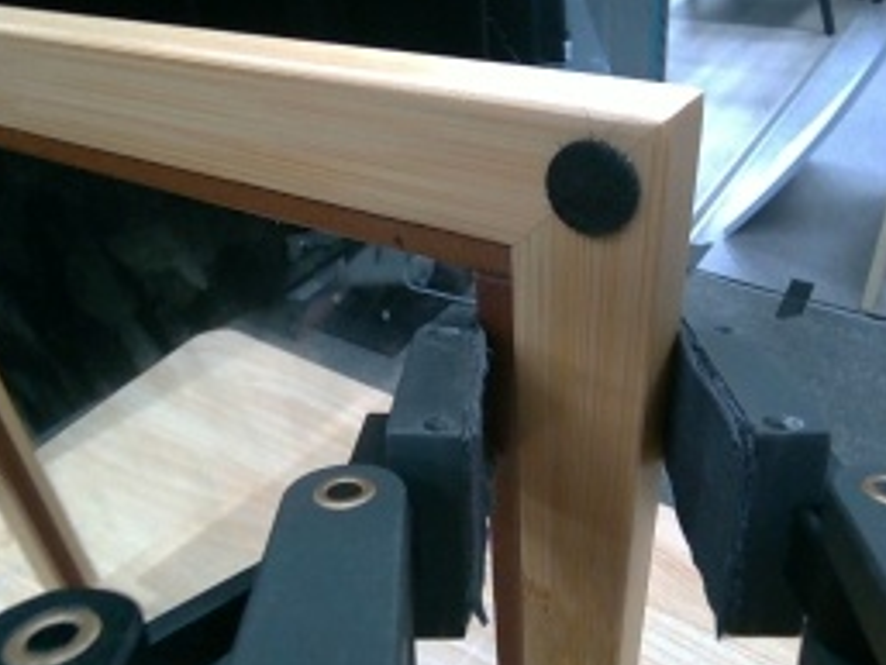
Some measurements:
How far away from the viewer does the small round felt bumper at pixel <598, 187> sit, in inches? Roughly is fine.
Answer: 3 inches
